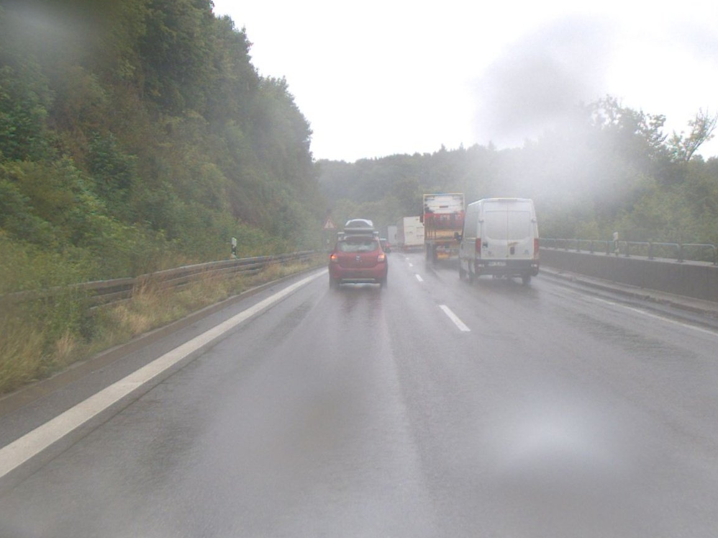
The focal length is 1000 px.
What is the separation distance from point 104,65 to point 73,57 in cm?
736

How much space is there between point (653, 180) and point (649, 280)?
32647 mm

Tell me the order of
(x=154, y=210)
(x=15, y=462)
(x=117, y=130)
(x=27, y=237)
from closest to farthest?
(x=15, y=462) < (x=27, y=237) < (x=154, y=210) < (x=117, y=130)

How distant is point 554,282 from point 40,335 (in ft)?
70.0

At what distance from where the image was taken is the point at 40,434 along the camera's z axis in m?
7.84

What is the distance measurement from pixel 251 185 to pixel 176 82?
20.2 metres

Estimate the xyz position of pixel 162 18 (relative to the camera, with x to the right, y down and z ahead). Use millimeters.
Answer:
(-9387, -11415, 47655)

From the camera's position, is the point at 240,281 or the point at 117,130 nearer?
the point at 240,281

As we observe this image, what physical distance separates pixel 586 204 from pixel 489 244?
81.9 feet

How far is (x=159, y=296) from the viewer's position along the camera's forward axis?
17685 millimetres

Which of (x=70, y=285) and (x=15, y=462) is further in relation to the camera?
(x=70, y=285)

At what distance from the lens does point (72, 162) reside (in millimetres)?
24519

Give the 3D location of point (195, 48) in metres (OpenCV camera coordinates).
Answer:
(-8.50, -10.93, 51.80)

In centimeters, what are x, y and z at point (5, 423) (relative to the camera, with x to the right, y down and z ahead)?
(-286, 119, 819)

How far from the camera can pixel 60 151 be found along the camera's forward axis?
1151 inches

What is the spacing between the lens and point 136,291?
16.0m

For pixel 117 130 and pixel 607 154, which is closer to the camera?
pixel 117 130

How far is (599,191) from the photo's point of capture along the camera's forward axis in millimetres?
54911

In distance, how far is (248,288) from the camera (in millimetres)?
26364

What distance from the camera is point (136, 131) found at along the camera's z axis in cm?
3876

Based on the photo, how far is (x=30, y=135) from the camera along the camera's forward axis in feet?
79.4

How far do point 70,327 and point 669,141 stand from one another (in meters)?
64.4

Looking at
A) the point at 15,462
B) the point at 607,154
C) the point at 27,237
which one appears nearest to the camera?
the point at 15,462
